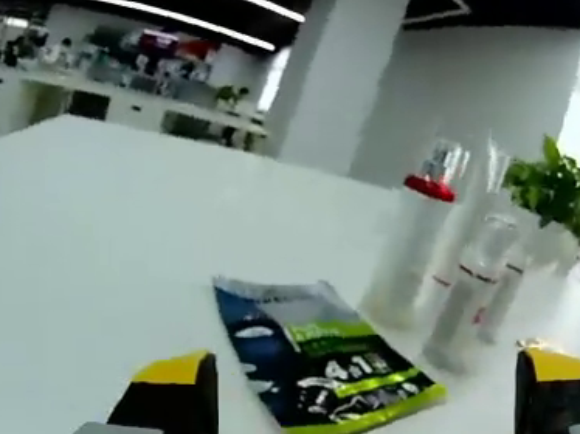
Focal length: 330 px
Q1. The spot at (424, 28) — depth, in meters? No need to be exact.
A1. ~3.24 m

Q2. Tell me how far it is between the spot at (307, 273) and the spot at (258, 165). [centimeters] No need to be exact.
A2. ~59 cm

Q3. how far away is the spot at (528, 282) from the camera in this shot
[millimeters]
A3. ~514 mm

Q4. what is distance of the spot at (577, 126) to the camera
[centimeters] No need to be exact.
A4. ~166 cm

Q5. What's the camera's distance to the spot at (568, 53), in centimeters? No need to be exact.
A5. ~167 cm

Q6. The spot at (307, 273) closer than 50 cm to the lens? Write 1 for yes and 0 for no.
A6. 1

